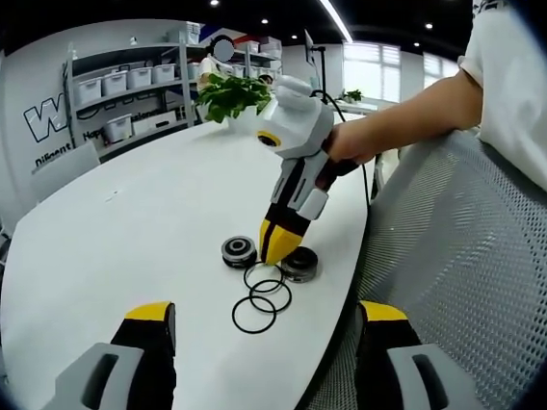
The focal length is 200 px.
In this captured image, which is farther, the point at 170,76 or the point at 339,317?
the point at 170,76

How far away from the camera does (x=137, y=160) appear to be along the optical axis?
706mm

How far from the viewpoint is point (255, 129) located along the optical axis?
94.7 centimetres

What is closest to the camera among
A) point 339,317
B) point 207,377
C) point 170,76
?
point 207,377

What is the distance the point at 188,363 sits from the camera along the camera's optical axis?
5.15 inches

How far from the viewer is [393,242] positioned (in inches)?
9.40

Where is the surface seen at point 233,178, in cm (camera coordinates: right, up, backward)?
(-9.1, 6.1, -45.7)

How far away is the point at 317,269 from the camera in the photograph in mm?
228

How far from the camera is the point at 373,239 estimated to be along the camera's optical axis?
0.960 ft

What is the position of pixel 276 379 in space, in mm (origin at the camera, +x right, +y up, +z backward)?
(3, -144, -123)

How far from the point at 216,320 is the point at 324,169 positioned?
198 millimetres

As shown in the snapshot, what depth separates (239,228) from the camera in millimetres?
300

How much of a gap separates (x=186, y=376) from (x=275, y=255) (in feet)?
0.524

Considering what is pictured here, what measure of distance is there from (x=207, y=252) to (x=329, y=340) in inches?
7.30

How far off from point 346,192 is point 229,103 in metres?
0.692

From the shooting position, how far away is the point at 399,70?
12.436ft

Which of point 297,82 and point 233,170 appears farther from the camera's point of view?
point 233,170

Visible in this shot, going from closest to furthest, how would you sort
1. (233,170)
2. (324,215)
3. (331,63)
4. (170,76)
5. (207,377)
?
1. (207,377)
2. (324,215)
3. (233,170)
4. (170,76)
5. (331,63)

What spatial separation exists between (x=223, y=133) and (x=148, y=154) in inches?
14.87

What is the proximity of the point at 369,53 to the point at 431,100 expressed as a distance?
19.653ft

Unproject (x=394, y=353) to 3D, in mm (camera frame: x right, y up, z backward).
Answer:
(47, -57, -52)

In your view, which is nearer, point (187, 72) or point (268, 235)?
point (268, 235)

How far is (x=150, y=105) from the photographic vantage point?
87.34 inches
